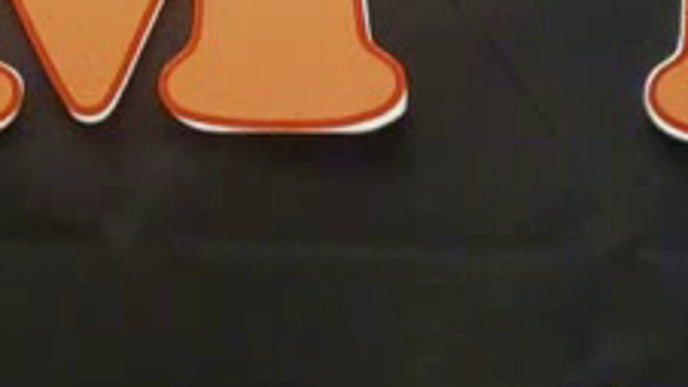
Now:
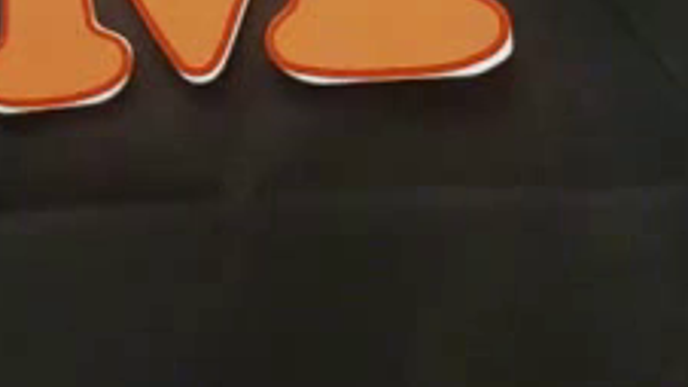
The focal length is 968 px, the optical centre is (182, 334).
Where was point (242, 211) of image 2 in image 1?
[118, 254]
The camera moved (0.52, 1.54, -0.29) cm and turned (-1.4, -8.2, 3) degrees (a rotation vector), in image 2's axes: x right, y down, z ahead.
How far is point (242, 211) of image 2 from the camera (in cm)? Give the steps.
Match in image 1: (118, 254)
Lens distortion: too large to triangulate
Depth ≈ 58.5 cm
